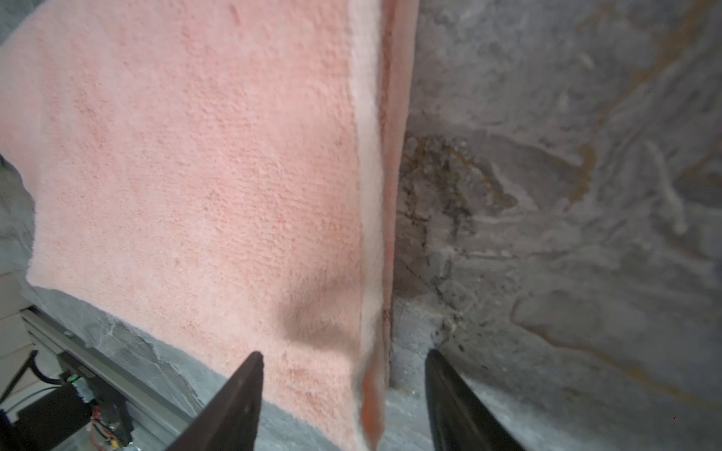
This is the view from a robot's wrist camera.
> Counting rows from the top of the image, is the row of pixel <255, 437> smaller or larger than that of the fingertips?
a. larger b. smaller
a.
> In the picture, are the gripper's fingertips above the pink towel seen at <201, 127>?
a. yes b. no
b.
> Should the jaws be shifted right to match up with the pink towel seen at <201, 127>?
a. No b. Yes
a.
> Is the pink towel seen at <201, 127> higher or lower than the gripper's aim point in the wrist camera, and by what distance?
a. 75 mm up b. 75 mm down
a.
